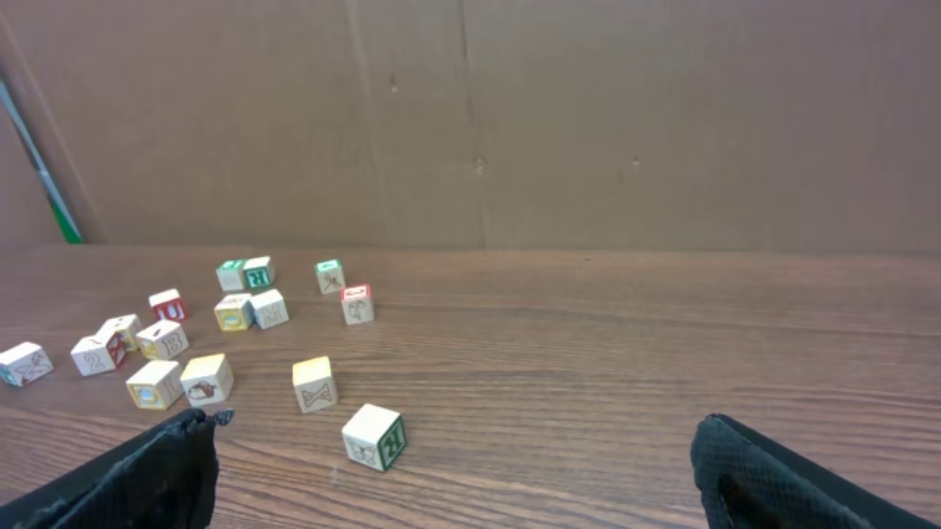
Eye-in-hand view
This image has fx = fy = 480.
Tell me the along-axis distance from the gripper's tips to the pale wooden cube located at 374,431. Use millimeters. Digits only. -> 171
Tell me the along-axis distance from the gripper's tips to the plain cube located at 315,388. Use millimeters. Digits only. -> 232
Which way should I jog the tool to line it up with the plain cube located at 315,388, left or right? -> left
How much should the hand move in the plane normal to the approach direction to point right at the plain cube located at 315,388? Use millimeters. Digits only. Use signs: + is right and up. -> (-122, -179)
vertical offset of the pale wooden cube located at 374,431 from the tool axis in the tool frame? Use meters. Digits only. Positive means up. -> -0.164
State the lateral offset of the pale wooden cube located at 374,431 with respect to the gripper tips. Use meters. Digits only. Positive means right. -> -0.063
